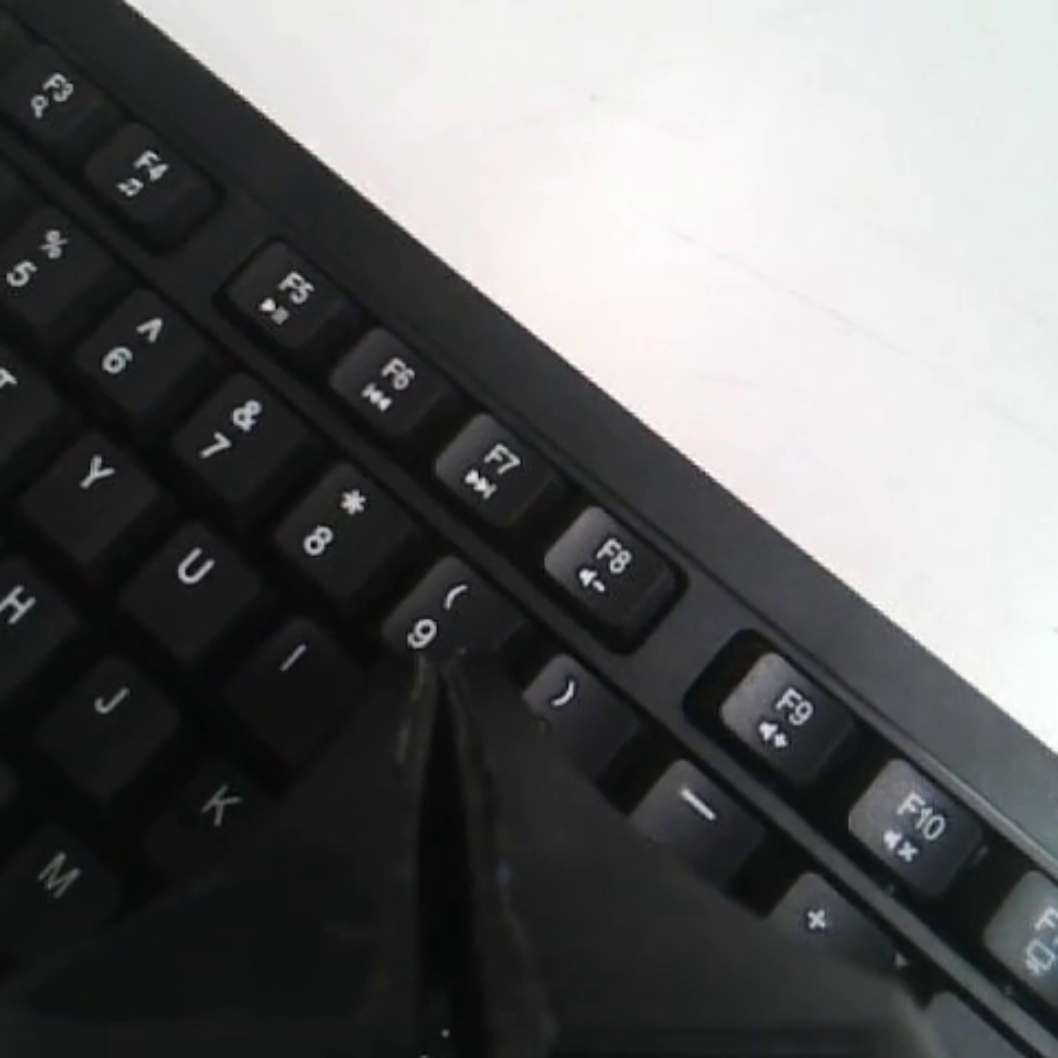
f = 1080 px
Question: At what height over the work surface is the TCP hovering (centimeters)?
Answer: 3.4cm.

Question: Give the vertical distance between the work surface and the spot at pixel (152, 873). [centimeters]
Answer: 1.9cm.

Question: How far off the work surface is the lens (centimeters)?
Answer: 15.9cm.

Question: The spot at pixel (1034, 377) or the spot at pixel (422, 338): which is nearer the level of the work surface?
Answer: The spot at pixel (1034, 377).

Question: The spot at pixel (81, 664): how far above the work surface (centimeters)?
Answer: 1.9cm.

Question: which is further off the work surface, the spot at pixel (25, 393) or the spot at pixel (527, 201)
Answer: The spot at pixel (25, 393).

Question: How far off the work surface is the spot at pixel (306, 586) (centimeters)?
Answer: 2.0cm.

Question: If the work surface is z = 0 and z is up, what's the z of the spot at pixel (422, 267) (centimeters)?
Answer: 1.9cm.

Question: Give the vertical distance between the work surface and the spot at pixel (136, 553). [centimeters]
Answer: 1.9cm.

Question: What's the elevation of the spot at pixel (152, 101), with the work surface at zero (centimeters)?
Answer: 2.0cm.

